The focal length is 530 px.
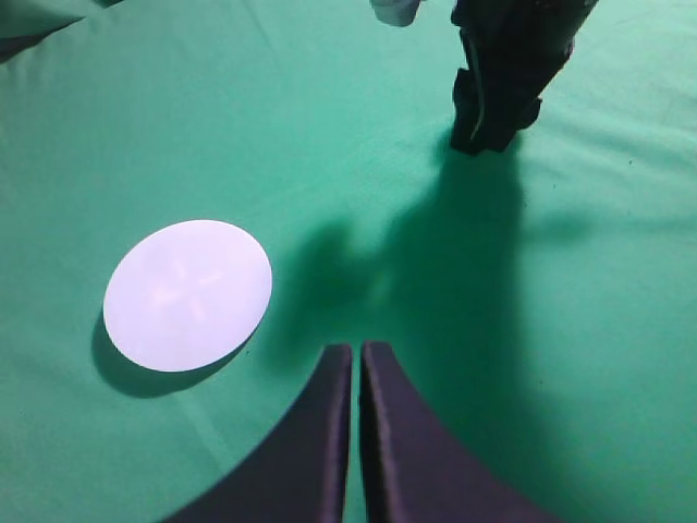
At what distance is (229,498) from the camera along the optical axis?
0.210 feet

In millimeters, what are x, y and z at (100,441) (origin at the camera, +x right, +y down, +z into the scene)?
(-158, 127, 345)

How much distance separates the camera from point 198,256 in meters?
0.396

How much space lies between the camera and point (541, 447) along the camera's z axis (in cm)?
29.1

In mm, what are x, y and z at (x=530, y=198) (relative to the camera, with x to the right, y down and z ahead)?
(126, -31, 371)

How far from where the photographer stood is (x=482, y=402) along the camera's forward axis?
0.309m

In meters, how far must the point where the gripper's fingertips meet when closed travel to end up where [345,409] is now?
0.030

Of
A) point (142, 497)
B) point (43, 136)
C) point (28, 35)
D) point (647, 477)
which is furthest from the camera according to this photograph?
point (28, 35)

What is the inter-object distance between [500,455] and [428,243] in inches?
5.55

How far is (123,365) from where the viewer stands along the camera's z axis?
0.370 meters

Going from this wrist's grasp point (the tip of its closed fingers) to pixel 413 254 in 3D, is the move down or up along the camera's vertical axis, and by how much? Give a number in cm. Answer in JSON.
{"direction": "up", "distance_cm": 2.4}

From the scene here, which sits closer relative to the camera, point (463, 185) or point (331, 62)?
point (463, 185)

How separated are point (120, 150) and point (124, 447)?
262 mm

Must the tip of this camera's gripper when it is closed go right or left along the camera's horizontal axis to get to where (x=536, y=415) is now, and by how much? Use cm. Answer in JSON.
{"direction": "right", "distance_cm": 10.2}

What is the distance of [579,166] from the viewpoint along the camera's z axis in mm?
375

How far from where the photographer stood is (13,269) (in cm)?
43.4

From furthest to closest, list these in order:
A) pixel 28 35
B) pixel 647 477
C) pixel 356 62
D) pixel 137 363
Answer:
pixel 28 35 > pixel 356 62 > pixel 137 363 > pixel 647 477

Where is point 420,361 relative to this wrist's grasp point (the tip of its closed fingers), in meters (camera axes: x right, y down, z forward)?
(0.042, 0.041, 0.208)

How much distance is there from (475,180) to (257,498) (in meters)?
0.348

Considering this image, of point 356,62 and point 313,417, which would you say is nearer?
point 313,417

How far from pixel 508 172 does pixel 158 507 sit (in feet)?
1.027

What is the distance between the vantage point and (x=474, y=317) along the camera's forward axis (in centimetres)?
33.6

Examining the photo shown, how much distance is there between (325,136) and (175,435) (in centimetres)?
24.9

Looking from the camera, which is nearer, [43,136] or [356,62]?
[356,62]

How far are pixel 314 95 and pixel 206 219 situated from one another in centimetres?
14.5

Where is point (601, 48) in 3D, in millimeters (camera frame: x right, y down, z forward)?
(199, -153, 425)

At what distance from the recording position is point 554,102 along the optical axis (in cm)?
40.8
